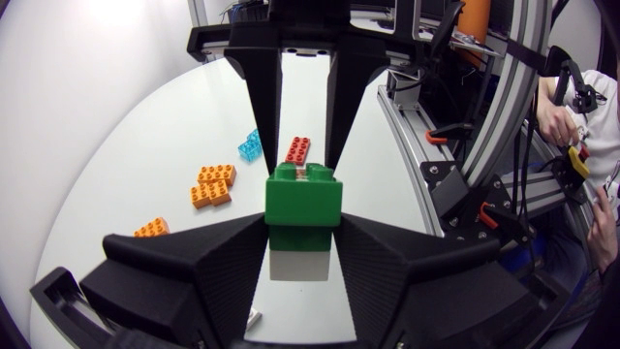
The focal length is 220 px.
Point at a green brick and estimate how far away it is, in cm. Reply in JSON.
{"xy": [302, 200], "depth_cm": 9.4}
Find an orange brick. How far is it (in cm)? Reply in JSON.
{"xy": [199, 193], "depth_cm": 32.4}
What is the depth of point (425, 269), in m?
0.04
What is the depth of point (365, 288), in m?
0.06
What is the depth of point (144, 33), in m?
0.69
